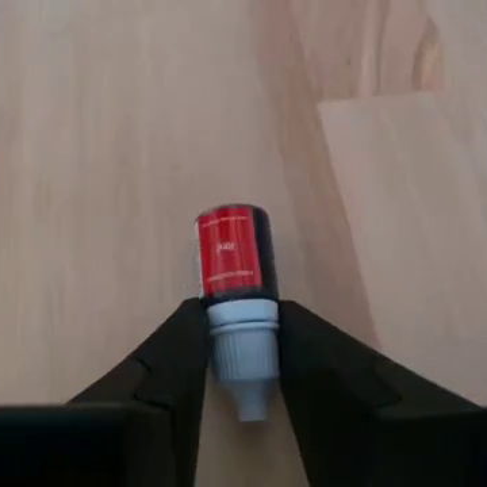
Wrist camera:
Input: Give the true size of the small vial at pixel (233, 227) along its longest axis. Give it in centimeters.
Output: 4.6 cm.
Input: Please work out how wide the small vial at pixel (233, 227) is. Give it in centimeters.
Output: 1.4 cm.
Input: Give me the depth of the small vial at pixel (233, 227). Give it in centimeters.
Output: 9.6 cm.
